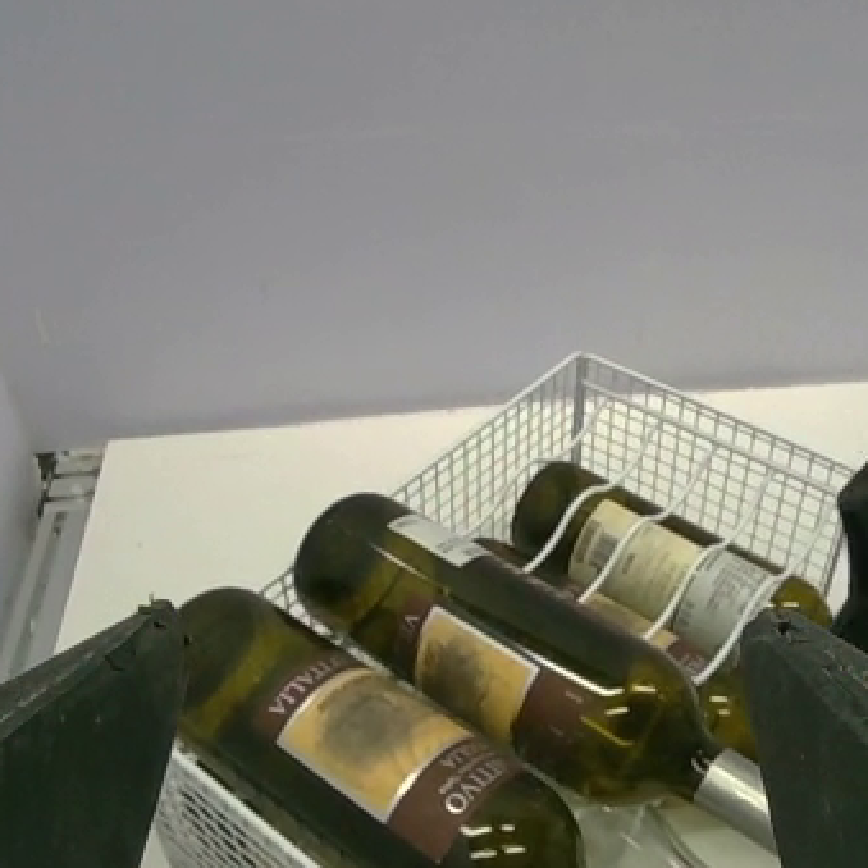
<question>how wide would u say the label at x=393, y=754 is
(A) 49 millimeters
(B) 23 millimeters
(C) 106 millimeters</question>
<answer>A</answer>
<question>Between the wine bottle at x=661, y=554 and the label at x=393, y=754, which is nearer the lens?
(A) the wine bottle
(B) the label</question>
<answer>B</answer>
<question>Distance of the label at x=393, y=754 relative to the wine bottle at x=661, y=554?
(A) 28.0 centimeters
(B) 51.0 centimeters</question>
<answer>A</answer>
